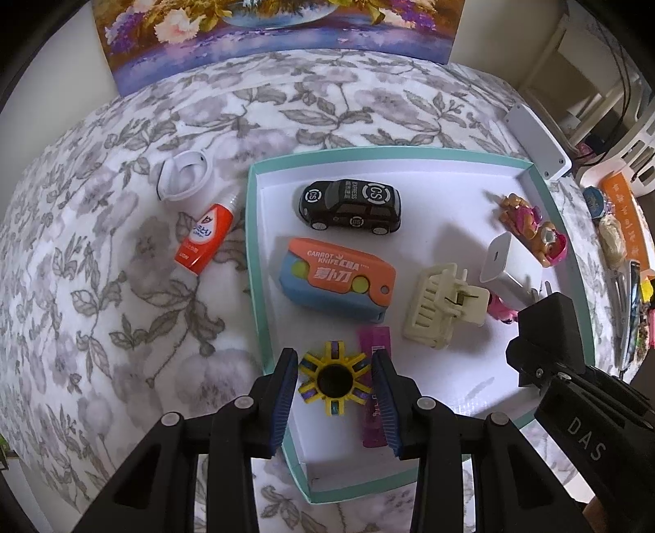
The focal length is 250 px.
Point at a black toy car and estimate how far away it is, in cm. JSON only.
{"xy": [358, 204], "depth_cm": 15.5}
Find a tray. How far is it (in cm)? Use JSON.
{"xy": [449, 189], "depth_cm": 19.6}
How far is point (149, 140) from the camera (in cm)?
19.5
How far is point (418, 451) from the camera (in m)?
0.061
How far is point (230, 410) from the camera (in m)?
0.070
